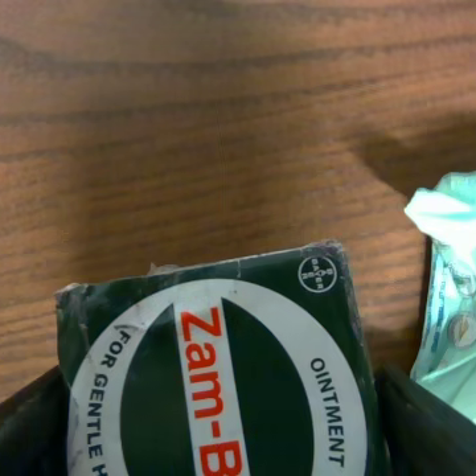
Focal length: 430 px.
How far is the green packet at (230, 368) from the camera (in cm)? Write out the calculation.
Real size ≈ 5.5 cm
Edge pixels: (66, 382), (366, 357)
Apparent size = √((366 − 66)² + (382 − 357)²) = 301 px
Distance = focal length × real size / apparent size = 430 × 5.5 / 301 = 7.9 cm
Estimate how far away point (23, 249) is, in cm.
15.9
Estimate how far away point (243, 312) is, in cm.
7.9
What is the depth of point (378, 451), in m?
0.07
